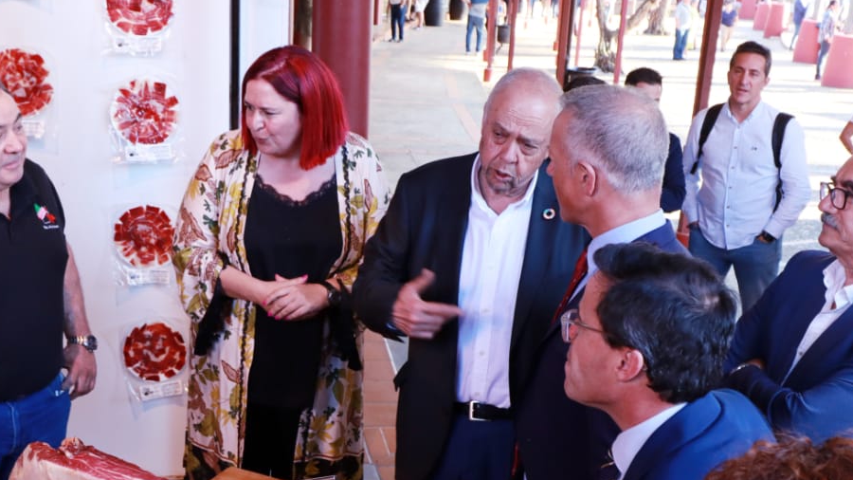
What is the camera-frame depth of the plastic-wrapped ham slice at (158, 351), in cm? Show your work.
Edge pixels: (122, 351), (187, 352)
Physical size across the line of sight ~ 27.8 cm
Size in pixels = sqrt((187 - 122)**2 + (352 - 351)**2) = 65 px
Focal length ~ 990 px
Depth = focal length * physical size / size in pixels = 990 * 27.8 / 65 = 423.4 cm
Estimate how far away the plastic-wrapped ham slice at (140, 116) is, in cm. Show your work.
Edge pixels: (110, 112), (178, 112)
Physical size across the line of sight ~ 26.9 cm
Size in pixels = 178 - 110 = 68 px
Depth = focal length * physical size / size in pixels = 990 * 26.9 / 68 = 391.6 cm
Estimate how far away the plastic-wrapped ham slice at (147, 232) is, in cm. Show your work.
Edge pixels: (143, 205), (143, 267)
Physical size across the line of sight ~ 25.3 cm
Size in pixels = 267 - 205 = 62 px
Depth = focal length * physical size / size in pixels = 990 * 25.3 / 62 = 404.0 cm
